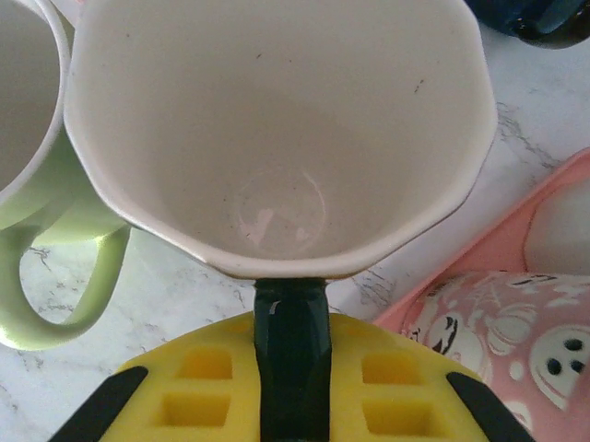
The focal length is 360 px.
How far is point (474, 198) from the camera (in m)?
0.197
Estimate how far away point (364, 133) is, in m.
0.109
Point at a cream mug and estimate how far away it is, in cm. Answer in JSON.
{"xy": [277, 138], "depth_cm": 13.0}
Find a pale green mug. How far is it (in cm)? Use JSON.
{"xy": [37, 193], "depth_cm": 9.6}
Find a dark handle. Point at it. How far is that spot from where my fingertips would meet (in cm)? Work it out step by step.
Where the fingertips would meet: at (297, 331), depth ~ 9.5 cm
Dark handle: at (290, 341), depth ~ 6.8 cm
Forward = object depth - fingertip depth = 6.8 - 9.5 = -2.7 cm
Right of the fingertips ~ -0.2 cm
Down from the fingertips ~ -0.7 cm
Total distance = sqrt(forward**2 + right**2 + down**2) = sqrt((-2.7)**2 + (-0.2)**2 + (-0.7)**2) = 2.8 cm
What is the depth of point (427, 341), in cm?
15.3
